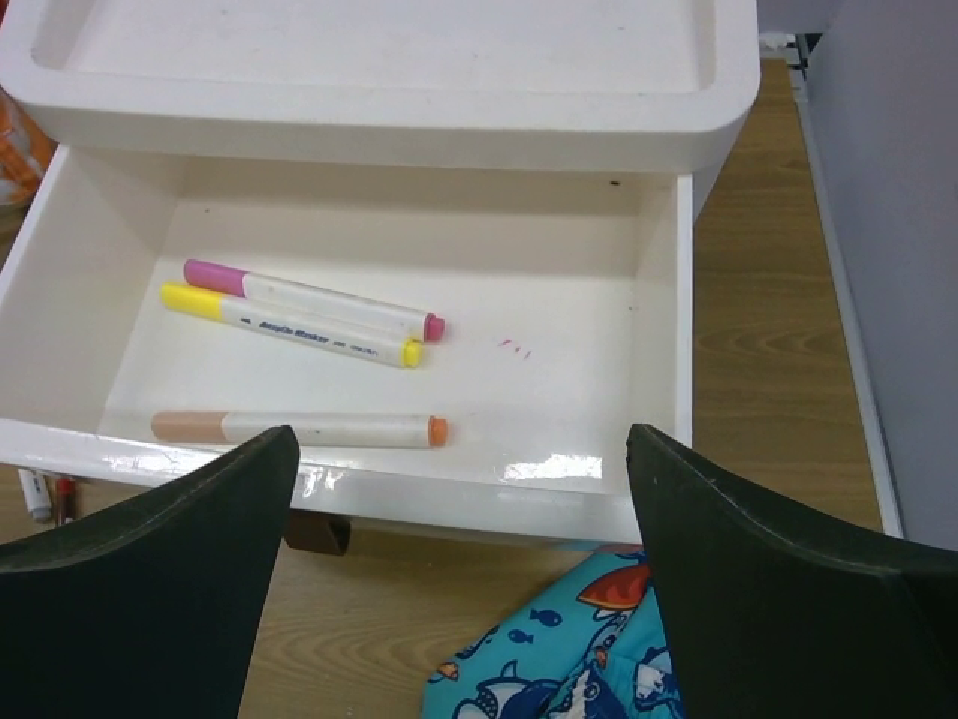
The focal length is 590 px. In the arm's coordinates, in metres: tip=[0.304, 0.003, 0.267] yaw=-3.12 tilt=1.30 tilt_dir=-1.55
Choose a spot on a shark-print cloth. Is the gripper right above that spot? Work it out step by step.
Shark-print cloth: pixel (584, 652)
Going straight down, the gripper lands at: (466, 471)
Gap right in the image ≈ 0.056 m
Gap up in the image ≈ -0.056 m
Image right, in the arm's axes = (cos(yaw), sin(yaw)) = (cos(-3.12), sin(-3.12)) = (-1.000, -0.022)
Image up, in the arm's axes = (-sin(yaw), cos(yaw)) = (0.022, -1.000)
Move = gap right × image right + gap up × image up = 0.056 × (-1.000, -0.022) + (-0.056) × (0.022, -1.000) = (-0.057, 0.055) m
Goal = tip + move = (0.304, 0.003) + (-0.057, 0.055) = (0.247, 0.058) m
Length of the move = √((-0.057)² + 0.055²) = 0.079 m
Lined up (within 0.02 m)? 0.079 ≥ 0.02, so no
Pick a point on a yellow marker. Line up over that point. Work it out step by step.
Yellow marker: pixel (345, 337)
Going straight down, the gripper lands at: (466, 471)
Gap right in the image ≈ -0.055 m
Gap up in the image ≈ 0.073 m
Image right, in the arm's axes = (cos(yaw), sin(yaw)) = (cos(-3.12), sin(-3.12)) = (-1.000, -0.022)
Image up, in the arm's axes = (-sin(yaw), cos(yaw)) = (0.022, -1.000)
Move = gap right × image right + gap up × image up = -0.055 × (-1.000, -0.022) + 0.073 × (0.022, -1.000) = (0.057, -0.072) m
Goal = tip + move = (0.304, 0.003) + (0.057, -0.072) = (0.361, -0.069) m
Length of the move = √(0.057² + (-0.072)²) = 0.092 m
Lined up before moving (within 0.02 m)? 0.092 ≥ 0.02, so no
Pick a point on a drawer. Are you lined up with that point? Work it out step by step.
Drawer: pixel (557, 273)
Going straight down, the gripper lands at: (466, 471)
Gap right in the image ≈ 0.039 m
Gap up in the image ≈ 0.106 m
Image right, in the arm's axes = (cos(yaw), sin(yaw)) = (cos(-3.12), sin(-3.12)) = (-1.000, -0.022)
Image up, in the arm's axes = (-sin(yaw), cos(yaw)) = (0.022, -1.000)
Move = gap right × image right + gap up × image up = 0.039 × (-1.000, -0.022) + 0.106 × (0.022, -1.000) = (-0.037, -0.107) m
Goal = tip + move = (0.304, 0.003) + (-0.037, -0.107) = (0.267, -0.104) m
Length of the move = √((-0.037)² + (-0.107)²) = 0.113 m
Lined up (within 0.02 m)? 0.113 ≥ 0.02, so no
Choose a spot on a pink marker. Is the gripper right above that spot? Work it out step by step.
Pink marker: pixel (261, 288)
Going straight down, the gripper lands at: (466, 471)
Gap right in the image ≈ -0.095 m
Gap up in the image ≈ 0.096 m
Image right, in the arm's axes = (cos(yaw), sin(yaw)) = (cos(-3.12), sin(-3.12)) = (-1.000, -0.022)
Image up, in the arm's axes = (-sin(yaw), cos(yaw)) = (0.022, -1.000)
Move = gap right × image right + gap up × image up = -0.095 × (-1.000, -0.022) + 0.096 × (0.022, -1.000) = (0.097, -0.094) m
Goal = tip + move = (0.304, 0.003) + (0.097, -0.094) = (0.401, -0.091) m
Length of the move = √(0.097² + (-0.094)²) = 0.135 m
Lined up (within 0.02 m)? 0.135 ≥ 0.02, so no
